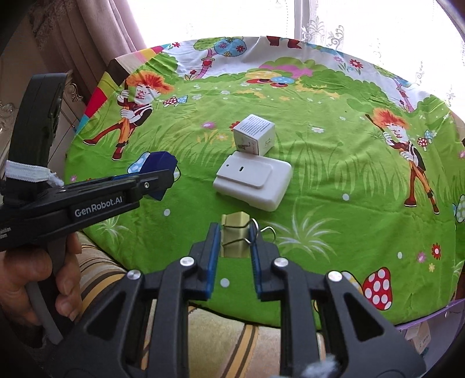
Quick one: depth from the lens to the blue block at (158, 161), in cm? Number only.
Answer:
16.4
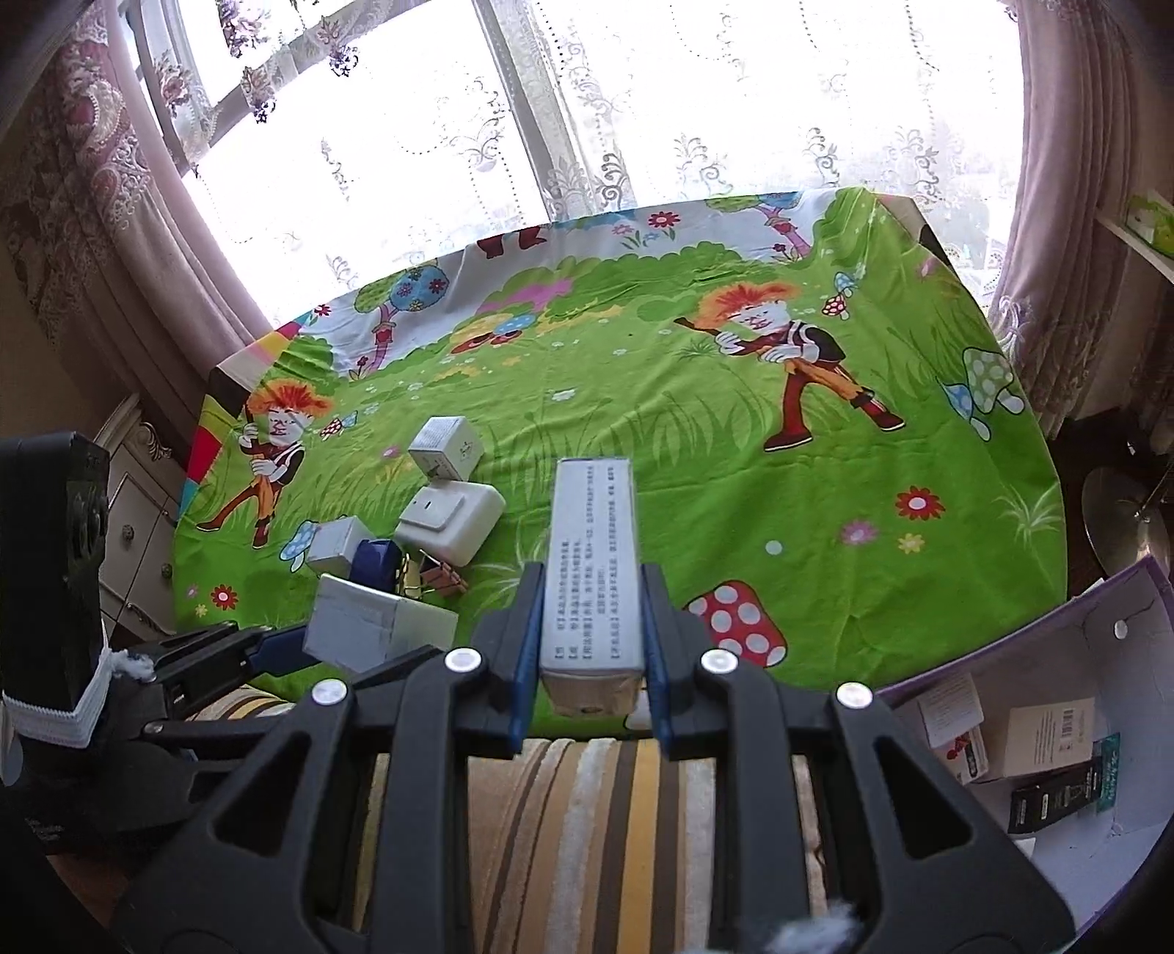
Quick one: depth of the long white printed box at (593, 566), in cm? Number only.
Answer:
10.8
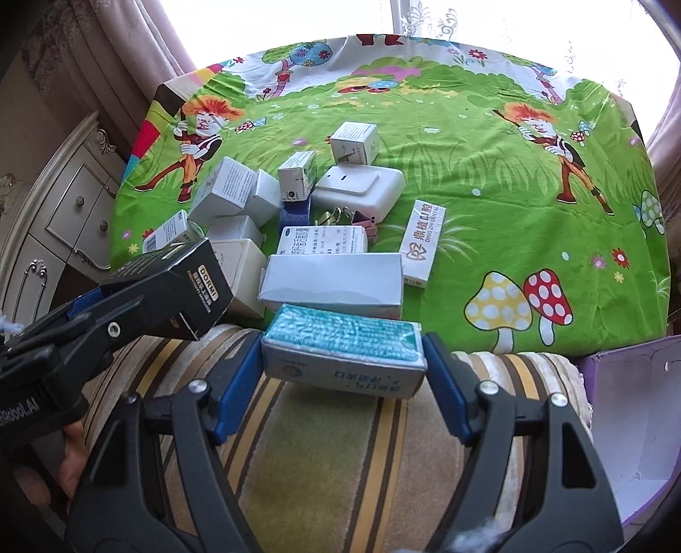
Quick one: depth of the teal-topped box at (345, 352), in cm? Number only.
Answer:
10.2
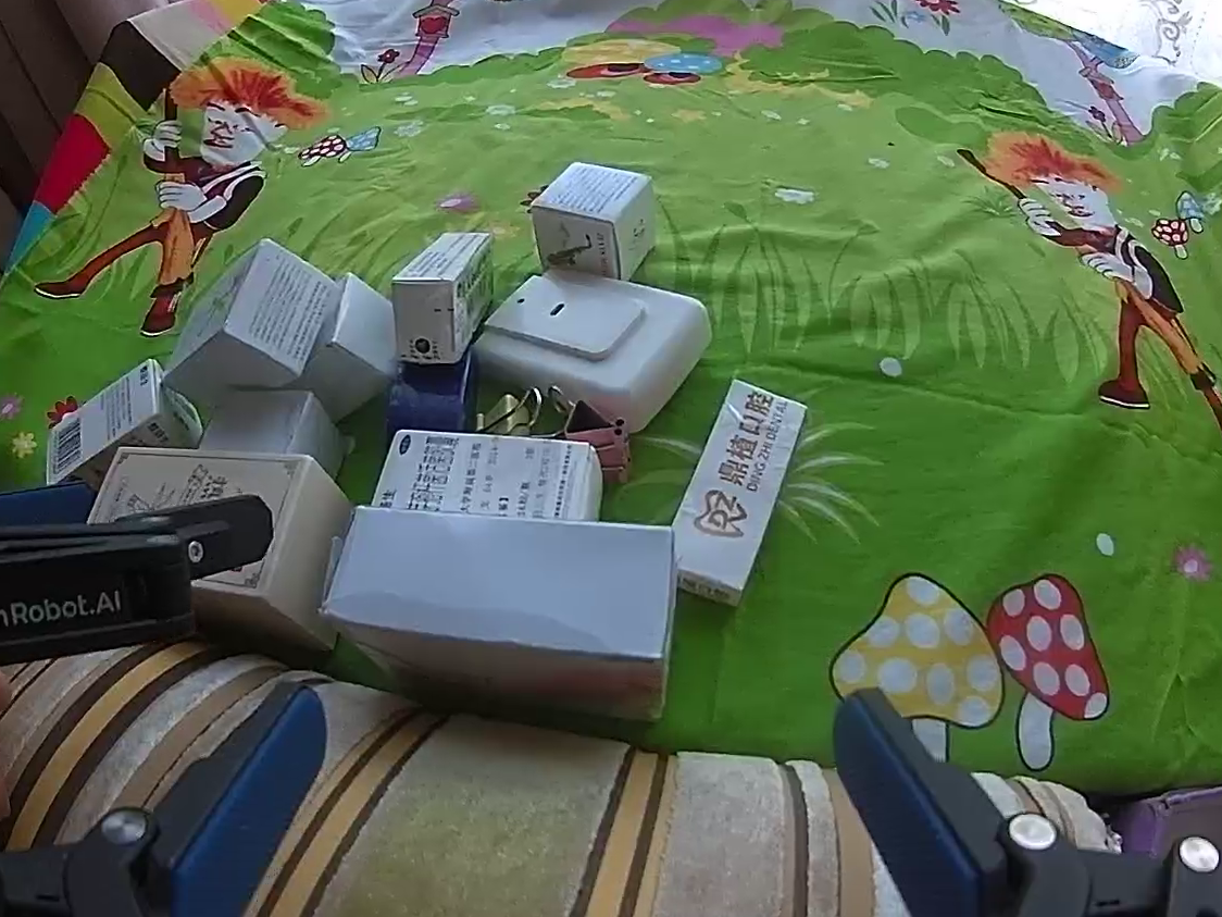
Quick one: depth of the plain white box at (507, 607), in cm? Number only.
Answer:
15.6
